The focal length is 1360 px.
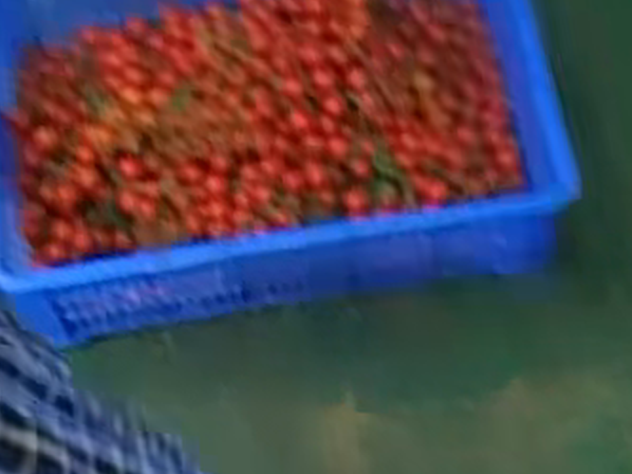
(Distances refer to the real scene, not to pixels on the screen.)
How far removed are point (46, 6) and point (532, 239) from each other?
25.53 inches

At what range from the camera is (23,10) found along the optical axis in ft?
5.470

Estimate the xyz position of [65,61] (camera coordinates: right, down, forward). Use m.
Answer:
(-0.297, -0.208, 1.630)

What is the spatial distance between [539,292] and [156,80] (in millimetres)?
506

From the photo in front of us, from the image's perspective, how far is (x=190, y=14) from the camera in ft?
5.323

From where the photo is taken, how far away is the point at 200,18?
1.618 m

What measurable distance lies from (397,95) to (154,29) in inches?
11.94

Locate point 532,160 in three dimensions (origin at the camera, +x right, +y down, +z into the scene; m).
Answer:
(0.244, -0.087, 1.522)

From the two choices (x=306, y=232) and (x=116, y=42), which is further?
(x=116, y=42)

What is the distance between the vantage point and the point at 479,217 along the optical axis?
1435 mm

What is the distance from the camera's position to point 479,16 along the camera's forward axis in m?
1.697

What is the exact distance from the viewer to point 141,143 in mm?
1548

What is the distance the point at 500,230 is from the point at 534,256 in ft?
0.350

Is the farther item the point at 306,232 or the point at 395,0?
the point at 395,0

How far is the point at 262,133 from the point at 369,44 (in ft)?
0.585

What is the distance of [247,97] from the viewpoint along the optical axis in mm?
1526

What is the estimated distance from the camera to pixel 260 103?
151.8cm

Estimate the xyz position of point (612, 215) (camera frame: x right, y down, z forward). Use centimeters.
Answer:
(33.1, -2.5, 150.7)

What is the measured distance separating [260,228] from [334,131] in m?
0.136

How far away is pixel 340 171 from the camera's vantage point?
150.9 cm
